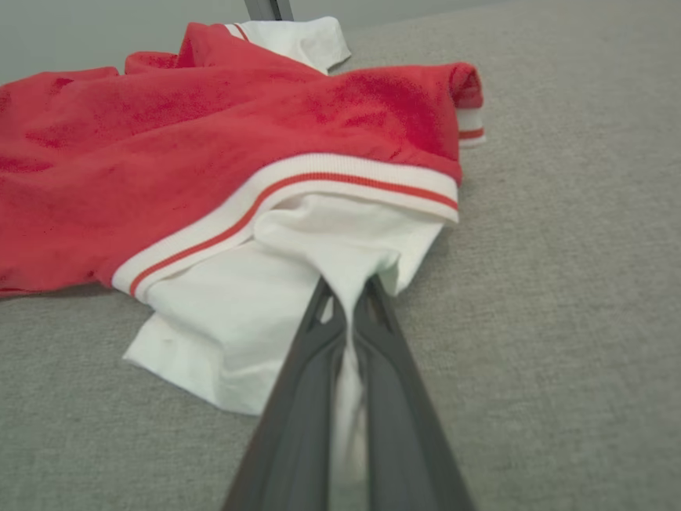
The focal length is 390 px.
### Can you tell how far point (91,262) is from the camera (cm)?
16.6 centimetres

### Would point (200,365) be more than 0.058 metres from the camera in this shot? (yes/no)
yes

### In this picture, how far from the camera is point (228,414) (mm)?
132 millimetres

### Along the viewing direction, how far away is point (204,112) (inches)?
7.8 inches

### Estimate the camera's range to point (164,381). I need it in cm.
14.3 centimetres

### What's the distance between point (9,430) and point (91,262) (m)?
0.070 metres

